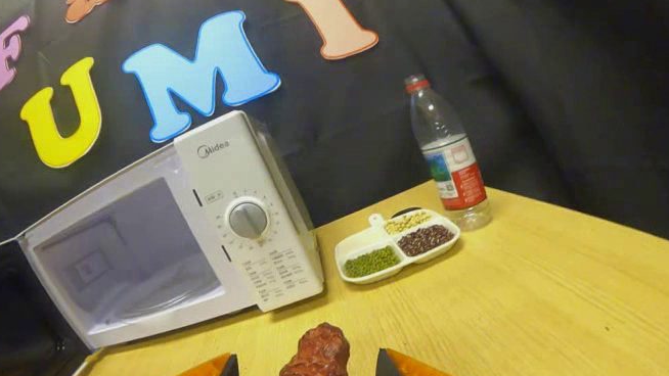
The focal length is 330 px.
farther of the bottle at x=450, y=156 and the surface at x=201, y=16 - The surface at x=201, y=16
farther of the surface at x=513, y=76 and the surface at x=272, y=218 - The surface at x=513, y=76
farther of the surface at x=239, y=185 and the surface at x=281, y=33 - The surface at x=281, y=33
